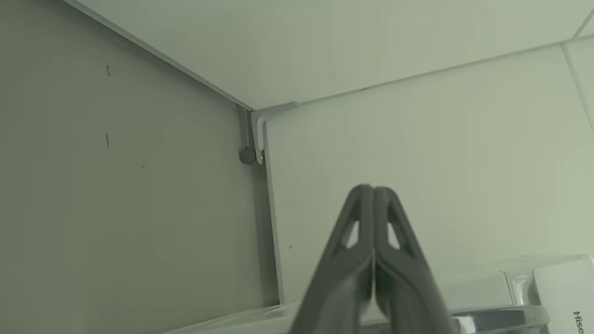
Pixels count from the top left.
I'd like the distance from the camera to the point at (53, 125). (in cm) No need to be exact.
73 centimeters
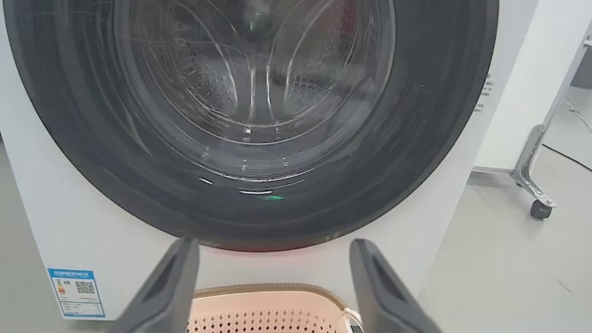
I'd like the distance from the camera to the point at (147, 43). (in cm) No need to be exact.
43 centimeters
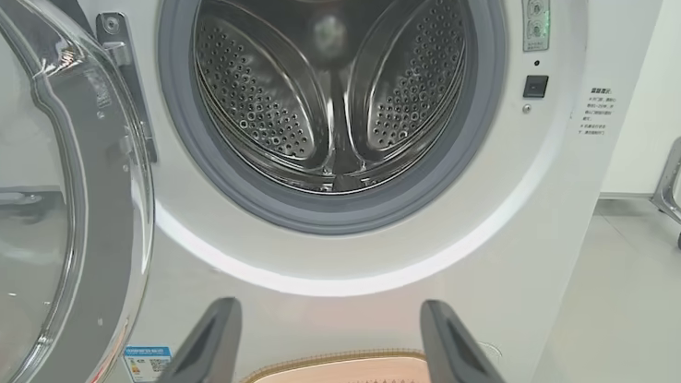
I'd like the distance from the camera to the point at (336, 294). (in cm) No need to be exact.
53 centimeters
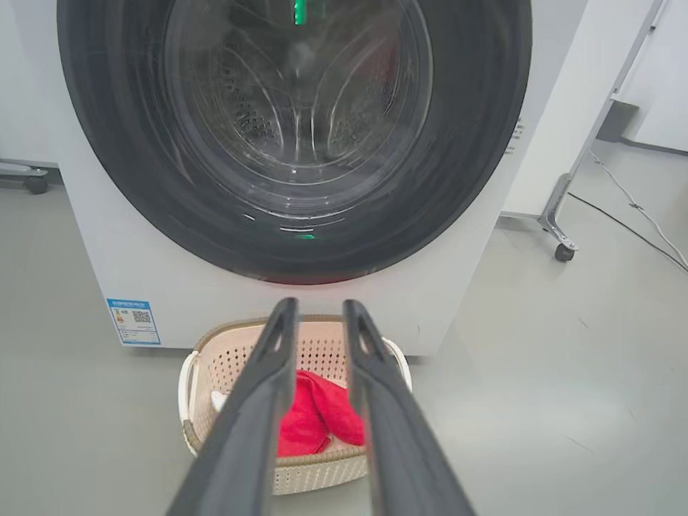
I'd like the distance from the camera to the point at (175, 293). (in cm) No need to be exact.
52 centimeters
